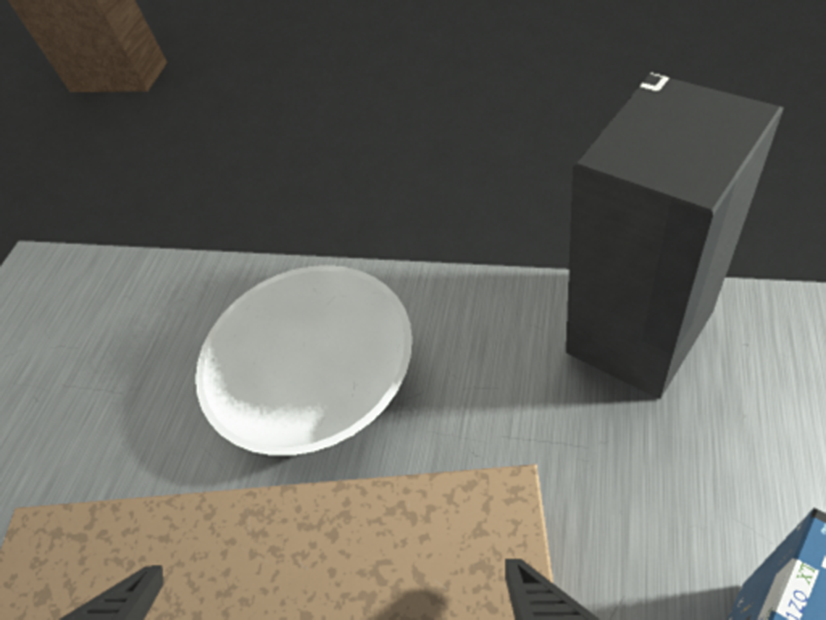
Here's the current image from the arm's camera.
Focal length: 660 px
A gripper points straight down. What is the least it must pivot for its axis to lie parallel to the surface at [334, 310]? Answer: 50°
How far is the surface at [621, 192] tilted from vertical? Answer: 1°
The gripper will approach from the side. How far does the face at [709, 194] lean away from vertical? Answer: 89°
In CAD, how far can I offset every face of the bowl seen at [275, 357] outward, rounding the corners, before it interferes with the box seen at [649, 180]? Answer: 0.059 m
